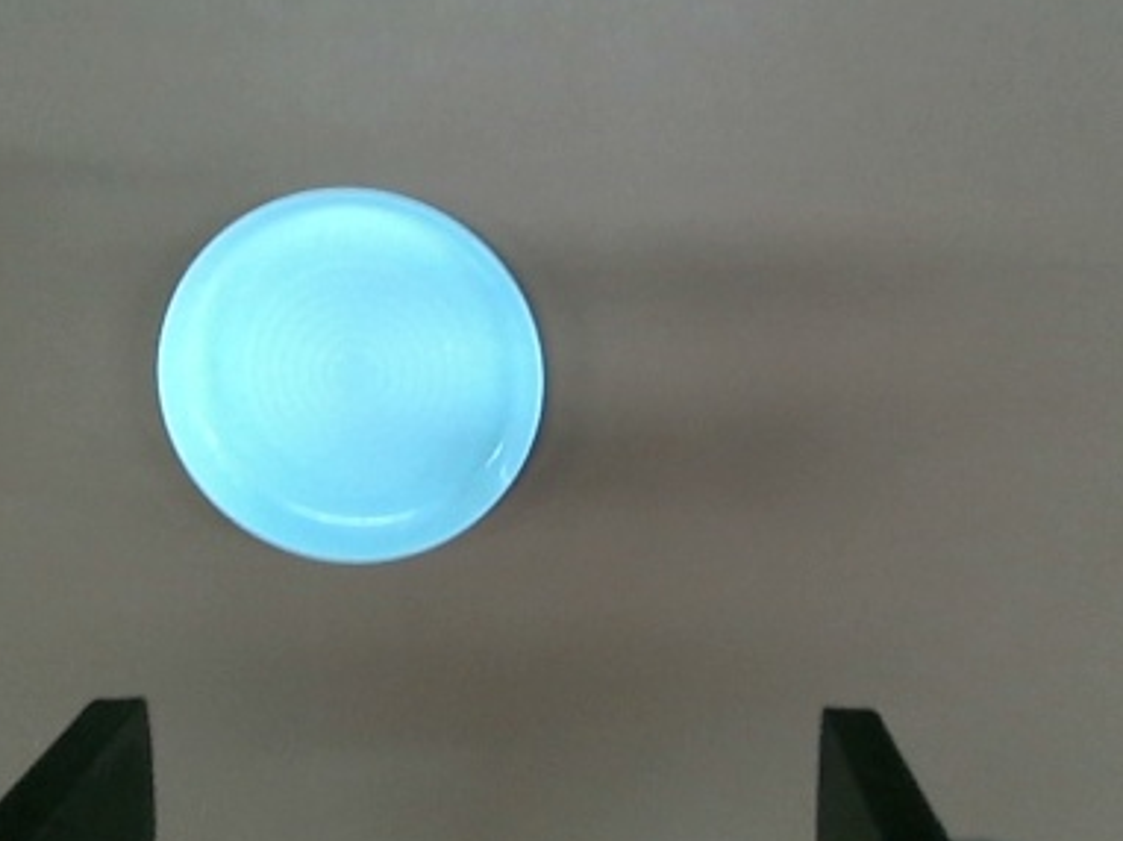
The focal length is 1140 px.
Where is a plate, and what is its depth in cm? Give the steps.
Location: (351, 360)
Edges: (160, 376), (542, 376)
Size in the image = 542 − 160 = 382 px
Actual size ≈ 18.6 cm
Depth = focal length × actual size / size in the image = 1140 × 18.6 / 382 = 55.5 cm
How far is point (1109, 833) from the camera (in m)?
0.627
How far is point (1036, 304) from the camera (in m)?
0.565
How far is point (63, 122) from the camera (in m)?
0.539
